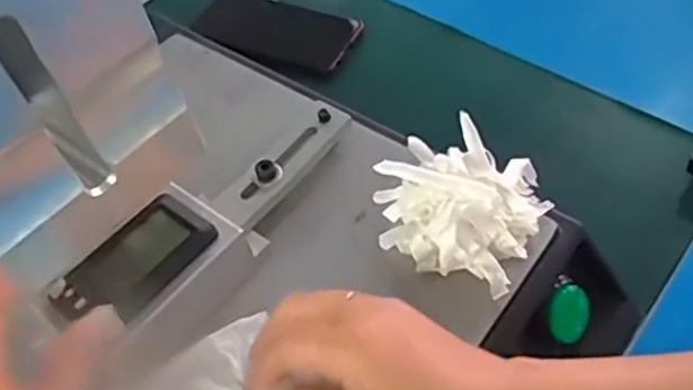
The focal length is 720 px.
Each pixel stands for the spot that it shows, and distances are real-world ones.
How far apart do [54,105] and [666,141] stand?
17.86 inches

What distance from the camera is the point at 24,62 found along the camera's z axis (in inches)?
10.89

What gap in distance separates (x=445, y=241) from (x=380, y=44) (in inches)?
12.59

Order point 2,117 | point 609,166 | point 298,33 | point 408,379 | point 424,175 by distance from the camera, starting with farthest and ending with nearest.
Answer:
point 298,33
point 609,166
point 424,175
point 408,379
point 2,117

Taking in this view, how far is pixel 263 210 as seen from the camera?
46.7 centimetres

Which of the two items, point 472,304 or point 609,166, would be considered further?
point 609,166

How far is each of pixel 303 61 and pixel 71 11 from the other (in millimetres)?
401

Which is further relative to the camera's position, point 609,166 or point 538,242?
point 609,166

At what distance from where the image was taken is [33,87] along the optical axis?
284mm

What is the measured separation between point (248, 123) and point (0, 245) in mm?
221

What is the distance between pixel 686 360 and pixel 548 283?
107 millimetres

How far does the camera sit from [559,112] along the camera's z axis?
24.37 inches

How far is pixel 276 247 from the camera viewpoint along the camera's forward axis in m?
0.457

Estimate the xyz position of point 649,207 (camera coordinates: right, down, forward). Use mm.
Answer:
(242, 10, 554)

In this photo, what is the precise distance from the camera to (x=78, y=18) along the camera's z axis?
280 mm

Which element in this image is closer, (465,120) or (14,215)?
(14,215)

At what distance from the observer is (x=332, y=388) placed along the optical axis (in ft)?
1.137

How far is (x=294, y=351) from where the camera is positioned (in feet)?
1.167

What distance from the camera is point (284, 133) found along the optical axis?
19.44 inches

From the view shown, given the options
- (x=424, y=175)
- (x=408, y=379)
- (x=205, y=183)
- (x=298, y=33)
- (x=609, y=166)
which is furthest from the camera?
(x=298, y=33)

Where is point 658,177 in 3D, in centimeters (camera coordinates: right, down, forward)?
(25.0, -1.4, 55.2)

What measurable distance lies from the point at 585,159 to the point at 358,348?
13.79 inches

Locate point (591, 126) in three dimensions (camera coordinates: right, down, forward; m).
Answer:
(0.213, -0.059, 0.602)
